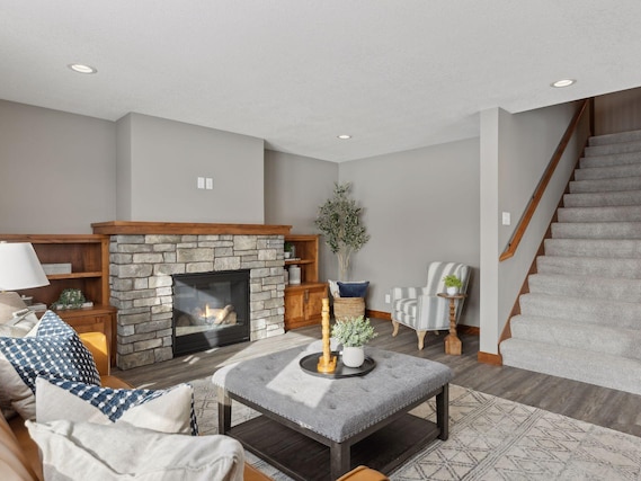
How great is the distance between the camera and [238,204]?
4.93 meters

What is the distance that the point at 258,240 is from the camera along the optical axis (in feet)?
16.5

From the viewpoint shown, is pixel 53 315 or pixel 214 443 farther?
pixel 53 315

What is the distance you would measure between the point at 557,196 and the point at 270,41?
4.19m

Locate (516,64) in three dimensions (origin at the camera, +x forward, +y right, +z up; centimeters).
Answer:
(292, 141, 126)

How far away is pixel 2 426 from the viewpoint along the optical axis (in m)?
1.18

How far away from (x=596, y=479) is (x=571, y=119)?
487cm

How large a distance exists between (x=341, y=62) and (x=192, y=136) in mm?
2223

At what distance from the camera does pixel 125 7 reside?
223 centimetres

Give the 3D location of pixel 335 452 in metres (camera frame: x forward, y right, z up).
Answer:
(1.86, 0.07, -0.95)

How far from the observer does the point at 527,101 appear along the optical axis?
12.2 ft

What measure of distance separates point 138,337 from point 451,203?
3973mm

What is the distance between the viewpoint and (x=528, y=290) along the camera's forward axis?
4411 mm

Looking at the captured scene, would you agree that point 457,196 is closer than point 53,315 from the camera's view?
No

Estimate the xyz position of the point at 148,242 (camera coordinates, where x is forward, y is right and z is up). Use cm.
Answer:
(411, -168, -2)

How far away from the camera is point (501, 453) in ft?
7.66

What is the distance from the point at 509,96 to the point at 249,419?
11.0ft

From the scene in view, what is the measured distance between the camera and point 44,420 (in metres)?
1.06

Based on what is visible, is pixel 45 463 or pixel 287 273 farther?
pixel 287 273

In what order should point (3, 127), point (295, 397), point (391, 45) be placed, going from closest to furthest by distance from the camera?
point (295, 397), point (391, 45), point (3, 127)

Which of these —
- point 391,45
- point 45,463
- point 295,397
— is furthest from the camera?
point 391,45

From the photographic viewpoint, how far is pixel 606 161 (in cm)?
552

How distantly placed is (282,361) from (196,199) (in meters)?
2.53
